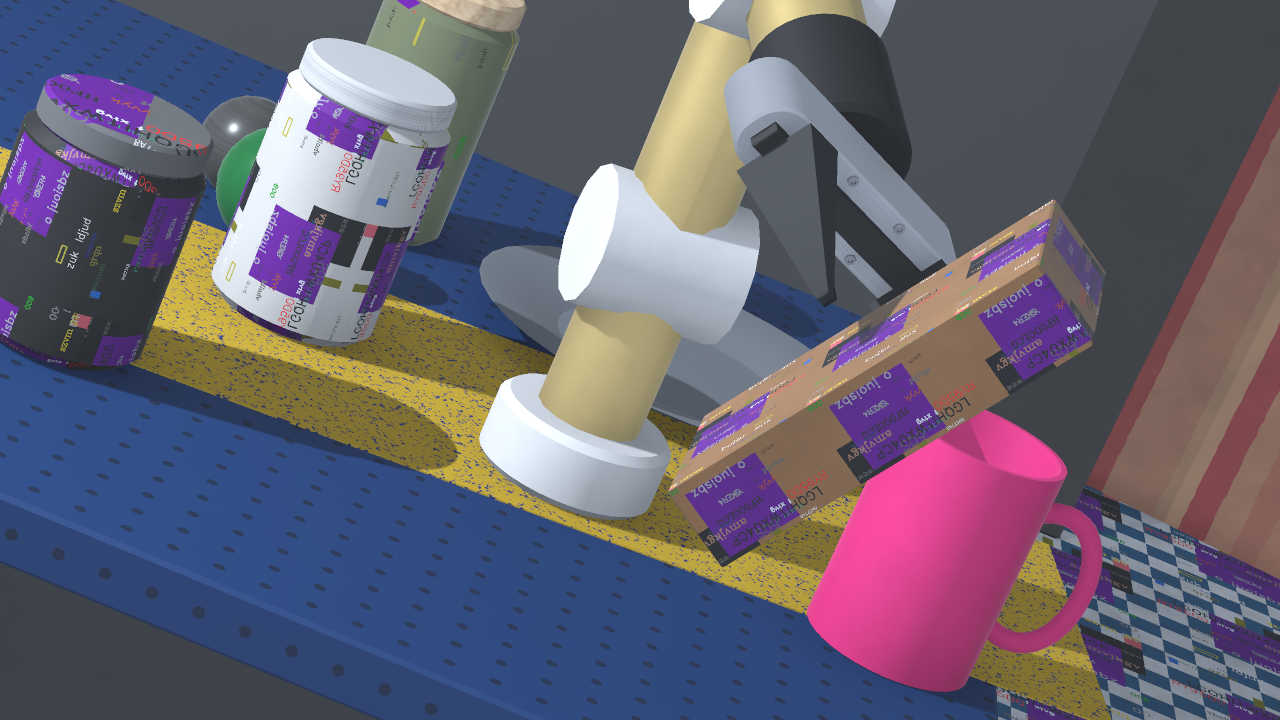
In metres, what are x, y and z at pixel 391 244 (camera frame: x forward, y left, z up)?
(1.722, 0.123, 0.057)

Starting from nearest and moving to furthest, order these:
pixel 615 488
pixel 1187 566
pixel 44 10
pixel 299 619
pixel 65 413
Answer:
1. pixel 299 619
2. pixel 65 413
3. pixel 615 488
4. pixel 44 10
5. pixel 1187 566

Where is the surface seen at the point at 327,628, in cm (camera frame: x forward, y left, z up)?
(143.3, 12.9, -11.0)

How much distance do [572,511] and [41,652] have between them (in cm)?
79.4

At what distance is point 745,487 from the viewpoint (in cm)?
135.0

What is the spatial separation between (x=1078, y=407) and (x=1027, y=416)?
0.066m

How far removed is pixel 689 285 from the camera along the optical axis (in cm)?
163.5

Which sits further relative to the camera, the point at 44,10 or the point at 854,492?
the point at 44,10

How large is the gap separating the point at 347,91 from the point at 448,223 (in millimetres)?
327

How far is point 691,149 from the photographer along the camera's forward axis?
5.326ft

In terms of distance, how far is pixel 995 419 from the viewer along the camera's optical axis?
1672 millimetres

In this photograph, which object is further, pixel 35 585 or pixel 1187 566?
pixel 1187 566

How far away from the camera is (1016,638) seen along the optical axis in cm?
165.7

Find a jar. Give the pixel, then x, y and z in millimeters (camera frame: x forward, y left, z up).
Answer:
(335, 193), at (1695, 148, 81)

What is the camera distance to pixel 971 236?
2216 millimetres

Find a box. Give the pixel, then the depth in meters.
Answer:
(891, 383), 1.324 meters

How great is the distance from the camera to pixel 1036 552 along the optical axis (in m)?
1.885

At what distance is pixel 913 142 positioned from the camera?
2201mm

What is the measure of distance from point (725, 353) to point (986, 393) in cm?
66.1
